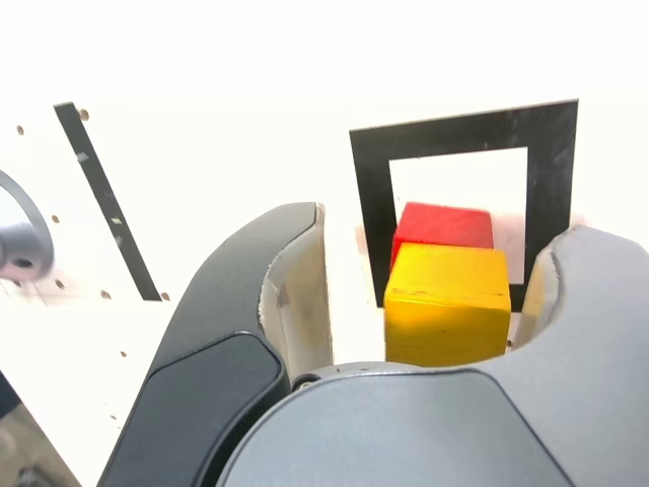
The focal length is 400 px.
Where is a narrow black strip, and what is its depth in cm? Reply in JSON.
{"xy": [66, 112], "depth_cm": 24.9}
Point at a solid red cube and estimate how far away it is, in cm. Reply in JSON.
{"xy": [427, 223], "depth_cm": 17.9}
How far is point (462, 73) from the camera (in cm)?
16.7
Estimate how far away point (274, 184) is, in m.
0.223
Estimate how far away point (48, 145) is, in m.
0.268
